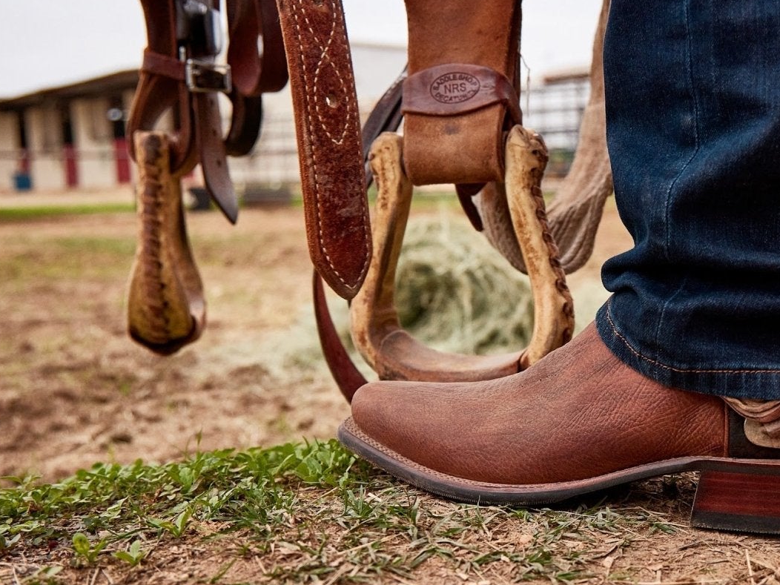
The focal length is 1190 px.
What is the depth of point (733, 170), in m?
0.600
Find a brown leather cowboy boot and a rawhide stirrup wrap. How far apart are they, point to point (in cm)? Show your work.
Brown leather cowboy boot: pixel (632, 440), depth ≈ 66.3 cm
Rawhide stirrup wrap: pixel (384, 269), depth ≈ 85.6 cm
Gap across the image ≈ 20.1 cm
Depth gap = 85.6 − 66.3 = 19.3 cm
Total distance = √(gap across the image² + depth gap²) = √(20.1² + 19.3²) = 27.9 cm
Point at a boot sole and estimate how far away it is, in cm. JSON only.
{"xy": [715, 492], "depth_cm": 66.0}
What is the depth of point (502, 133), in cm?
80.6
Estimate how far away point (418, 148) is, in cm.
81.0
